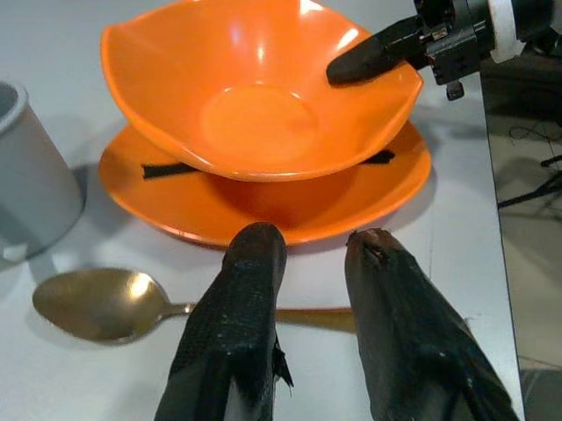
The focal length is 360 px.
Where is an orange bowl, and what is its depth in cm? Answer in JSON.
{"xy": [264, 105], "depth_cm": 28.5}
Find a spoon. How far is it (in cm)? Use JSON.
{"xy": [102, 302], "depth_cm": 18.4}
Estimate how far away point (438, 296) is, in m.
0.068
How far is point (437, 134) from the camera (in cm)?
27.5
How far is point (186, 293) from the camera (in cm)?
19.6
